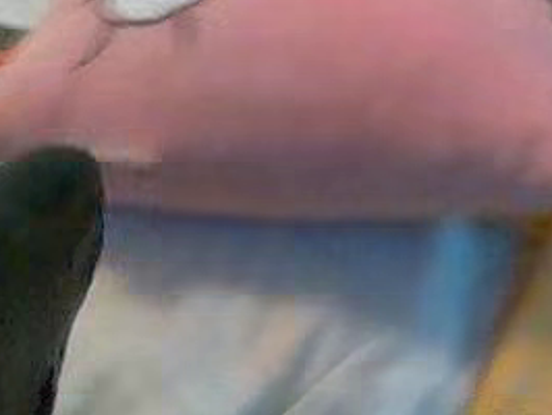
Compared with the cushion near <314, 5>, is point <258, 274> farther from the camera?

Yes

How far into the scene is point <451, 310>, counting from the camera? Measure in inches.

14.6 in

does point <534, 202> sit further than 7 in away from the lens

Yes

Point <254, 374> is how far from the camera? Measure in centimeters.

35.4 cm

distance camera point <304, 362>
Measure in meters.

0.357 m

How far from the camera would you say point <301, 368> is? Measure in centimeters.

35.6 cm

